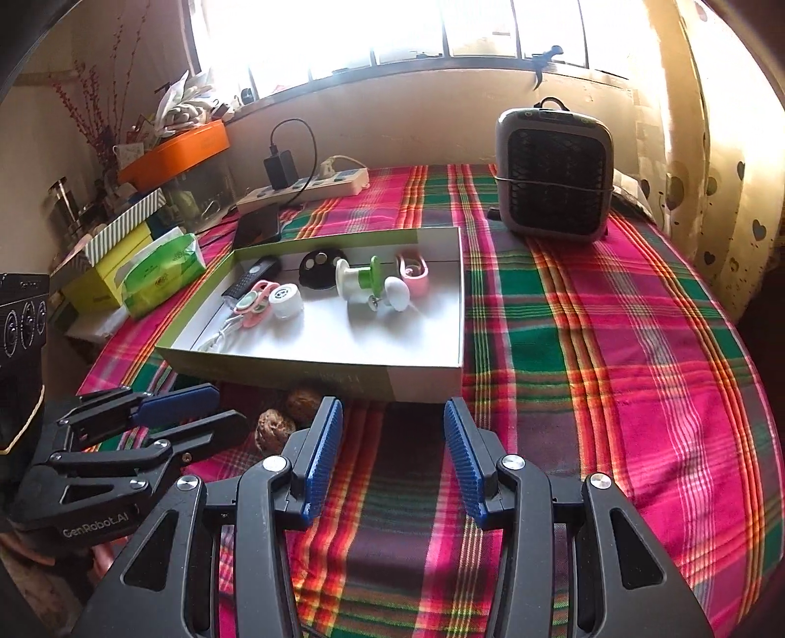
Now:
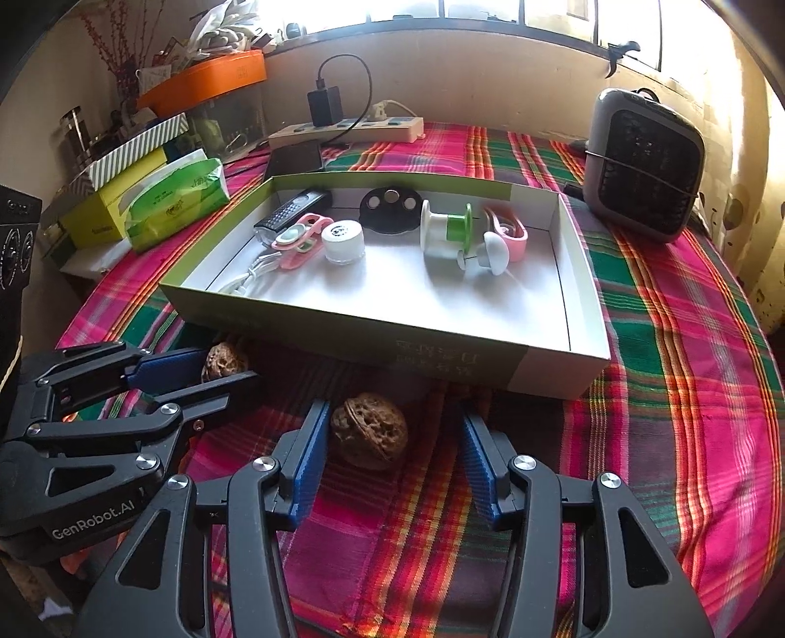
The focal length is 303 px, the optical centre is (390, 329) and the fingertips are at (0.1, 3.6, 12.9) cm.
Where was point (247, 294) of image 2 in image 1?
[218, 350]
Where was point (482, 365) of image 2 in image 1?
[367, 384]
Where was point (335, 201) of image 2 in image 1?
[284, 266]
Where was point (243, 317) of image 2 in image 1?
[218, 367]
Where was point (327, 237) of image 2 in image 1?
[272, 300]
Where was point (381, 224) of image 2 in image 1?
[316, 281]
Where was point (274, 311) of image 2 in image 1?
[238, 361]
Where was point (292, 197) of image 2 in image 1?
[250, 267]
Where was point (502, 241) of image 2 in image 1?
[400, 282]
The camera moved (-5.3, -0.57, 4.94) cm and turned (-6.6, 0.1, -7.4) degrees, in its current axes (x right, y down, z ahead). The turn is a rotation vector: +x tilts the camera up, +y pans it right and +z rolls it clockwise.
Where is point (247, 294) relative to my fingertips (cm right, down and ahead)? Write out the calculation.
Same point in image 1: (218, 350)
Lens distortion: too large to triangulate
Depth by eye ≈ 18.1 cm
Right of the camera ≈ -9.4 cm
Down from the camera ≈ -2.3 cm
Offset = (right, down, depth) - fingertips = (-9.4, -2.3, 18.1) - (0.1, 3.6, 12.9) = (-9.5, -5.9, 5.2) cm
If I closed now, would that point be between the fingertips? no
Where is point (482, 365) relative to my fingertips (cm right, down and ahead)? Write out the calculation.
Same point in image 1: (367, 384)
Lens distortion: small
Without the rotation = (367, 384) rotated by (6.6, -0.1, 7.4) degrees = (362, 345)
Shift in x = 362 - 482 = -120 px
Pixels from centre = 362 - 390 = -28 px
Depth = (focal length · move right - pixels from centre · move ahead) / shift = (303 · (-5.3) - (-28) · 4.94) / (-120) = (-1605.9 - (-138.32)) / (-120) = -1467.58 / (-120) = 12.2 cm
Right of the camera ≈ 3.9 cm
Down from the camera ≈ 1.5 cm
Offset = (right, down, depth) - fingertips = (3.9, 1.5, 12.2) - (0.1, 3.6, 12.9) = (3.8, -2.1, -0.7) cm
If I closed now, would that point be between the fingertips? no
